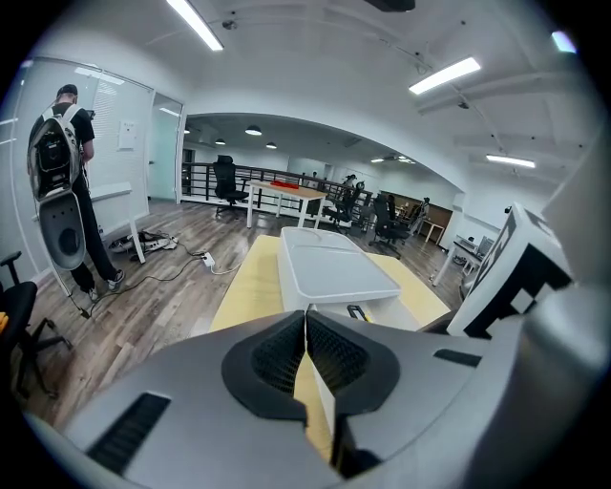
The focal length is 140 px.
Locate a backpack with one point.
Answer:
[62, 172]

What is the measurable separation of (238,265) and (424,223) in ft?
20.671

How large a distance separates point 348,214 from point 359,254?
2.462m

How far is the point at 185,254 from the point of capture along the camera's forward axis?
1301mm

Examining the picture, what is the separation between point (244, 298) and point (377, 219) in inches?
106.74

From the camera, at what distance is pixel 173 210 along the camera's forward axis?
2275 millimetres

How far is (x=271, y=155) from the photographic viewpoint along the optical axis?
3.940 meters

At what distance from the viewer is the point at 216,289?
1.037 m

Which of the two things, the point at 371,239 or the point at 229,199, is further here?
the point at 371,239

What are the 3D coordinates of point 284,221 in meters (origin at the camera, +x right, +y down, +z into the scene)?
(-0.390, -0.433, 2.853)

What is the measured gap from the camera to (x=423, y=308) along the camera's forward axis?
0.300 meters

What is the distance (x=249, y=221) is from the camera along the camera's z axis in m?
2.148

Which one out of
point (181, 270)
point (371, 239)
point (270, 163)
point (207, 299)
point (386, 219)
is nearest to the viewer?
point (207, 299)

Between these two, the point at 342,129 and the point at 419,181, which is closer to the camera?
the point at 342,129

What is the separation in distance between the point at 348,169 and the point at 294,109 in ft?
8.725

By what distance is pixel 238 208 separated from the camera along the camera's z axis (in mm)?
2998

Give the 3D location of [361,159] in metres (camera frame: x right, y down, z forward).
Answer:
(1.860, -2.737, 4.149)

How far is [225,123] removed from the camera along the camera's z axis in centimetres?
331.5
